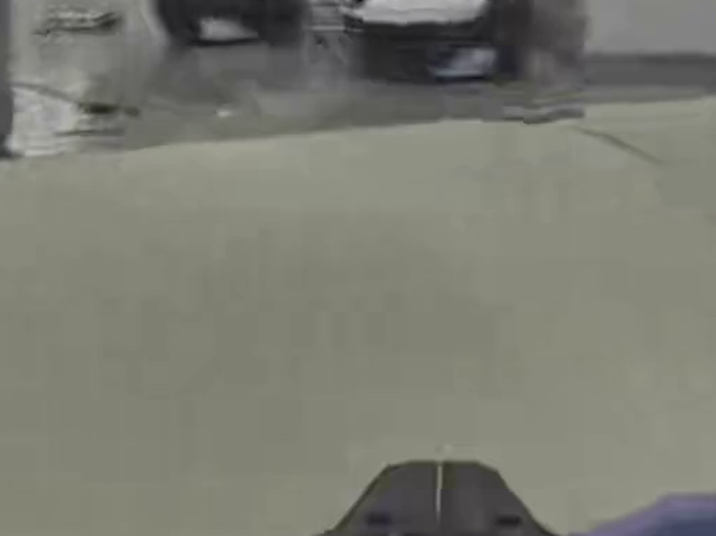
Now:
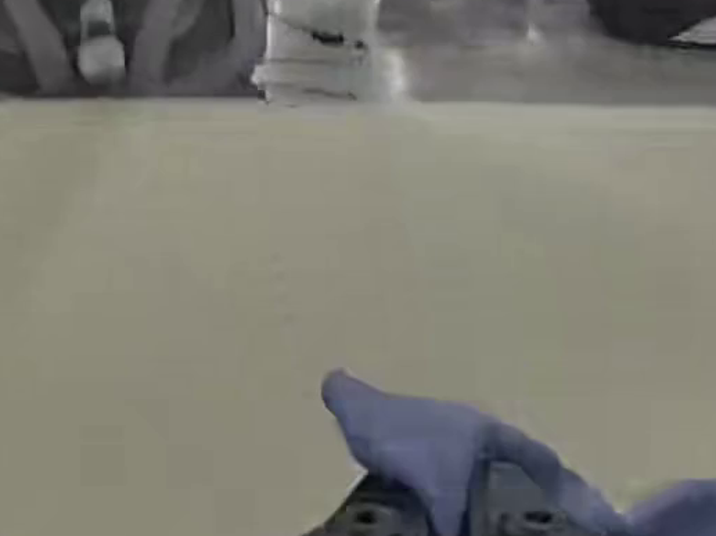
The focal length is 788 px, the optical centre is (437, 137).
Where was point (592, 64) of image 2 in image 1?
[357, 107]
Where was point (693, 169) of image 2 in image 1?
[378, 175]
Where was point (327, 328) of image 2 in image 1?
[47, 323]
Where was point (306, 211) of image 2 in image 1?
[39, 240]
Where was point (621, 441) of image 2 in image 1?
[272, 379]
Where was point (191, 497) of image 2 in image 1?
out of view
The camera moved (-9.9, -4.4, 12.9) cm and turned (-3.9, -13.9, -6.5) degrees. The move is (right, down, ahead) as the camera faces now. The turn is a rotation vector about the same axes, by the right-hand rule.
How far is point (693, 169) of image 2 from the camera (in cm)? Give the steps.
Match in image 1: (378, 175)
Lens distortion: too large to triangulate
Depth ≈ 72.1 cm
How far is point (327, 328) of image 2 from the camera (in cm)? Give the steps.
Match in image 1: (47, 323)
Lens distortion: too large to triangulate
Depth ≈ 47.5 cm
